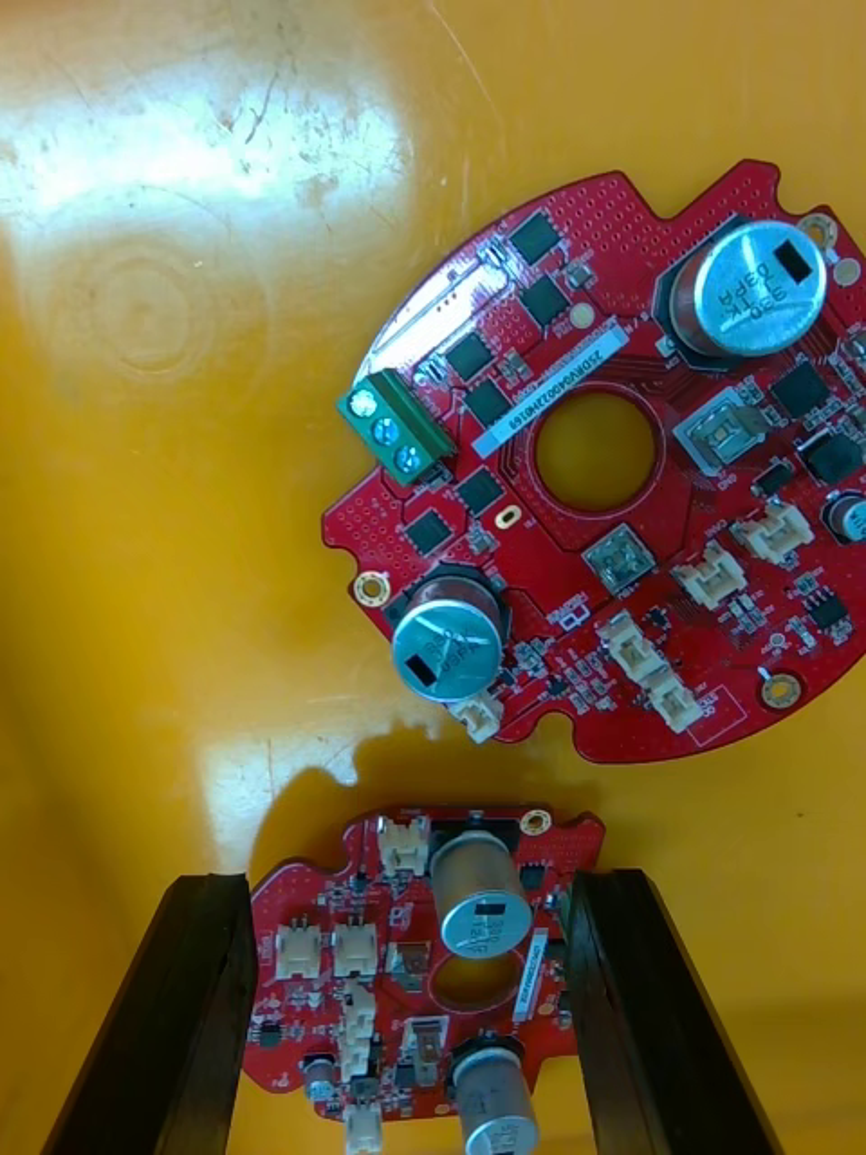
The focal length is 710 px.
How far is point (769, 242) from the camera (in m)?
0.086
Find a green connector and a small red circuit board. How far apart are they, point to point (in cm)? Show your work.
Green connector: at (383, 410), depth ~ 9.8 cm
Small red circuit board: at (551, 646), depth ~ 11.8 cm
Difference across the image ~ 4.4 cm
Depth difference = 11.8 - 9.8 = 2.0 cm
Total distance = sqrt(difference across the image**2 + depth difference**2) = sqrt(4.4**2 + 2.0**2) = 4.8 cm
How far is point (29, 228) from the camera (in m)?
0.107
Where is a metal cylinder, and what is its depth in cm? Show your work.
Position in the image: (479, 896)
Opposite edges: (437, 910), (518, 880)
Apparent span = sqrt((518 - 437)**2 + (910 - 880)**2) = 86 px
Actual span ~ 1.5 cm
Depth = focal length * actual span / apparent span = 710 * 1.5 / 86 = 12.4 cm
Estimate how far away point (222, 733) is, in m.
0.137
